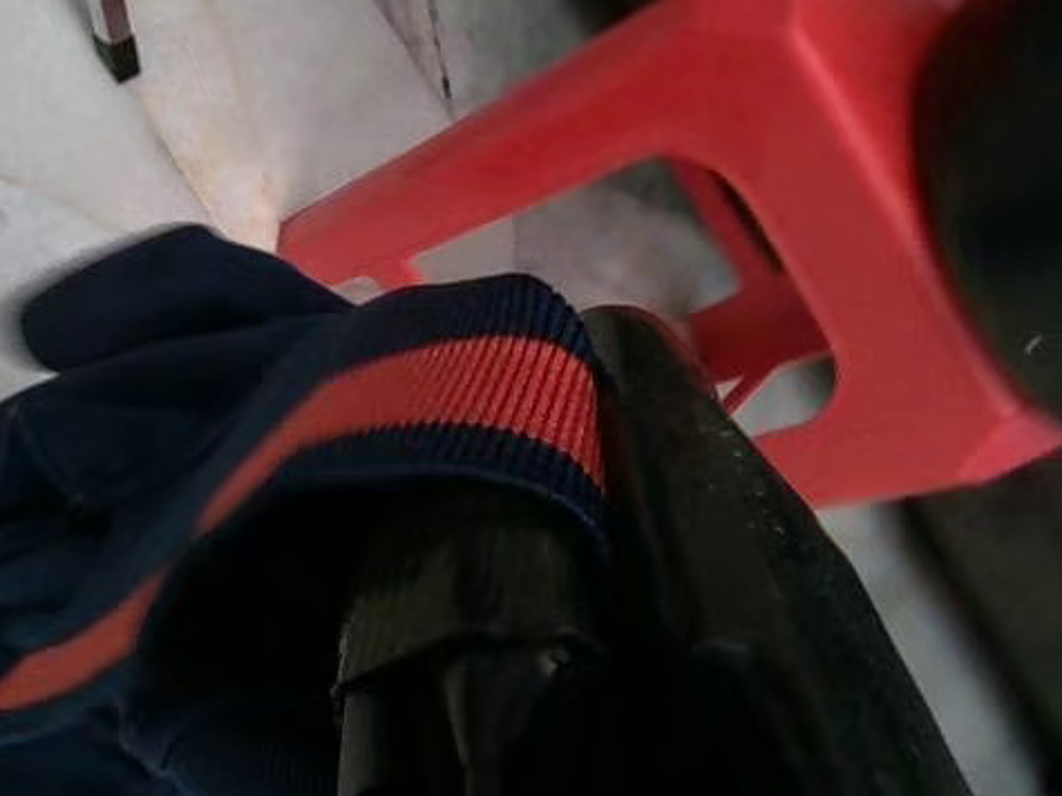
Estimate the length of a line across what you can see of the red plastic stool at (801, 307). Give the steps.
True size ≈ 27.1 cm
Edges: (631, 21), (911, 492)
Apparent size = √((911 - 631)² + (492 - 21)²) = 548 px
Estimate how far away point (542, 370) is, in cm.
6.7
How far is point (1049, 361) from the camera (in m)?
0.369
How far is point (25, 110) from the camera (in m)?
0.654
